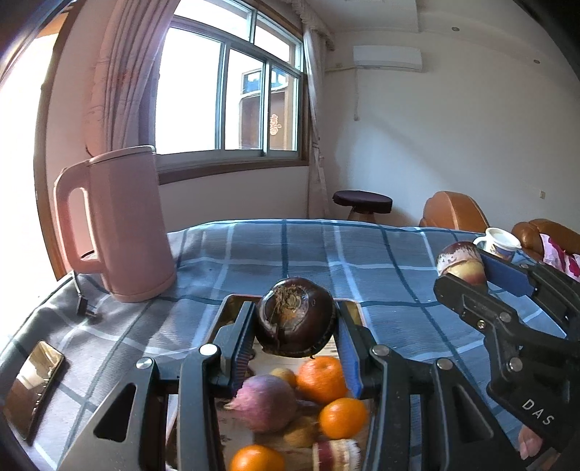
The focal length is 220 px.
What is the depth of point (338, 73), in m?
2.03
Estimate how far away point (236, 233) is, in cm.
42.0
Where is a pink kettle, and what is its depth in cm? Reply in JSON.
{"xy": [117, 182], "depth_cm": 22.3}
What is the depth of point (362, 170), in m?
2.42
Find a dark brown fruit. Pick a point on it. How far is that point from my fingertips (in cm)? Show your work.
Where the fingertips would meet: pixel (291, 308), depth ≈ 13.1 cm
Dark brown fruit: pixel (297, 313), depth ≈ 10.2 cm
Forward = object depth - fingertip depth = 10.2 - 13.1 = -2.9 cm
Right of the fingertips ≈ 0.3 cm
Down from the fingertips ≈ -0.5 cm
Total distance = √(forward² + right² + down²) = √((-2.9)² + 0.3² + (-0.5)²) = 3.0 cm
